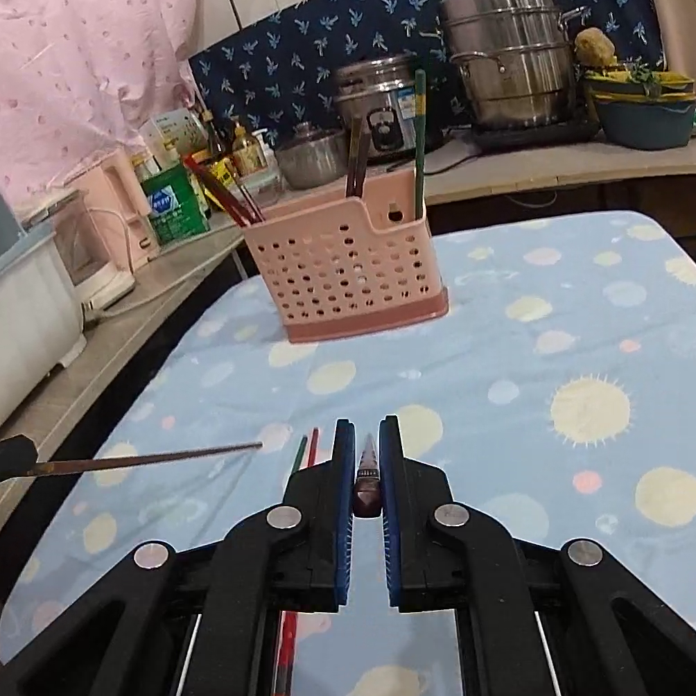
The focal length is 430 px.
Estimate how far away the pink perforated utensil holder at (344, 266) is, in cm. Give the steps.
True size ≈ 16.0 cm
Edge pixels: (324, 188), (364, 333)
Apparent size = sqrt((364 - 324)^2 + (333 - 188)^2) = 150 px
Distance = focal length * true size / apparent size = 430 * 16.0 / 150 = 45.9 cm
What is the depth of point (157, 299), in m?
0.58
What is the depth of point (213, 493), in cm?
32.1
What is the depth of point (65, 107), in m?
0.71
